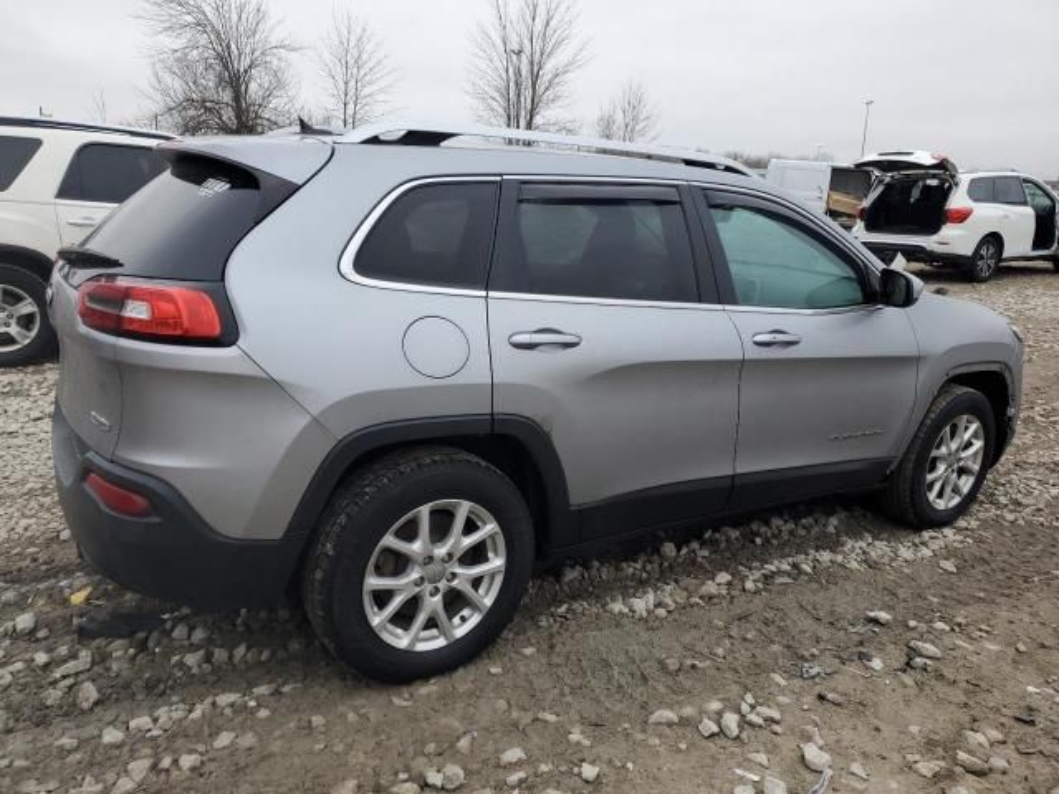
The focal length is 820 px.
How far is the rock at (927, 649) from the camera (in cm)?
297.3
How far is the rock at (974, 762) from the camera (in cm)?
239.8
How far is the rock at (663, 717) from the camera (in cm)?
254.6
